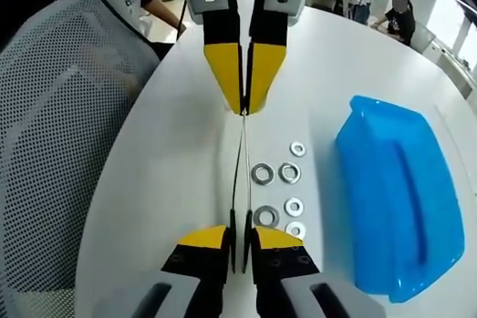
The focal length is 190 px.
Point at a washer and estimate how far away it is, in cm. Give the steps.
Pixel: (290, 173)
Edges: (279, 167), (300, 178)
Apparent size = √((300 − 279)² + (178 − 167)²) = 24 px
Real size ≈ 2.0 cm
Distance = focal length × real size ÷ apparent size = 190 × 2.0 ÷ 24 = 15.8 cm
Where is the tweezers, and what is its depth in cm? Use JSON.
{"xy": [248, 181], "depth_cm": 15.0}
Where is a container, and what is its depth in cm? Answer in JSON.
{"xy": [401, 190], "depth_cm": 14.8}
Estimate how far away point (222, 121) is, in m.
0.185
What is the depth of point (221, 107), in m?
0.196
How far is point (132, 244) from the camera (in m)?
0.109
